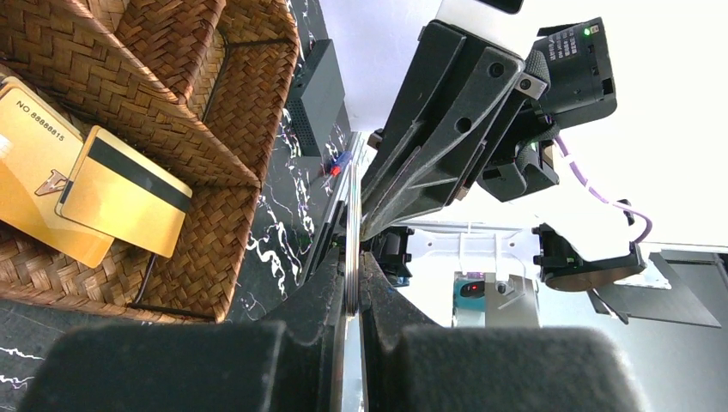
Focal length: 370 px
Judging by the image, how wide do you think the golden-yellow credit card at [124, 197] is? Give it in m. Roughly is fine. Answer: Edge to edge, the golden-yellow credit card at [124, 197] spans 0.05m.
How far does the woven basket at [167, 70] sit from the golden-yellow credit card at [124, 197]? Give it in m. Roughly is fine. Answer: As the crow flies, the golden-yellow credit card at [124, 197] to the woven basket at [167, 70] is 0.08m.
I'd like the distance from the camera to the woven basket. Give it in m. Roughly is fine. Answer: The picture puts the woven basket at a depth of 0.21m.
